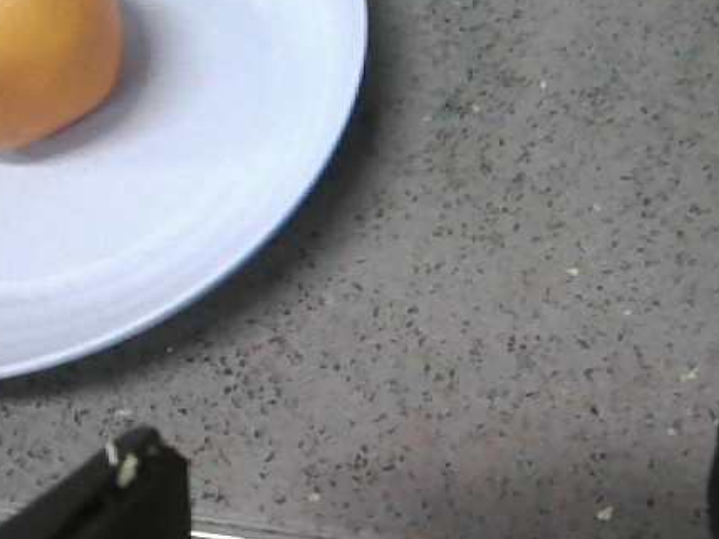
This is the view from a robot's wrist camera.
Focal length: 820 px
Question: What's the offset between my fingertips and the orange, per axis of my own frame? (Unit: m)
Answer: Left by 0.118m, then up by 0.049m, then forward by 0.136m

